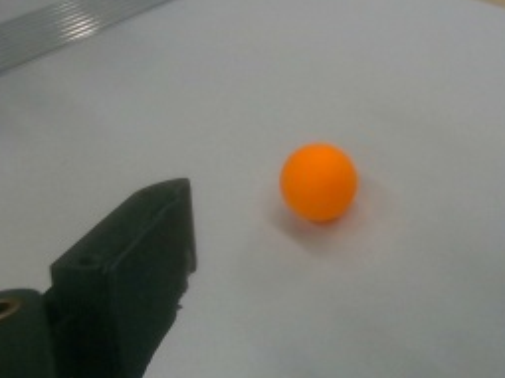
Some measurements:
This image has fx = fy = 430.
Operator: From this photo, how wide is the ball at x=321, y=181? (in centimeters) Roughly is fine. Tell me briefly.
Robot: About 4cm.
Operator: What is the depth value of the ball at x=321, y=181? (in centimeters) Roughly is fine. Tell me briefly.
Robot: It's about 21cm away.
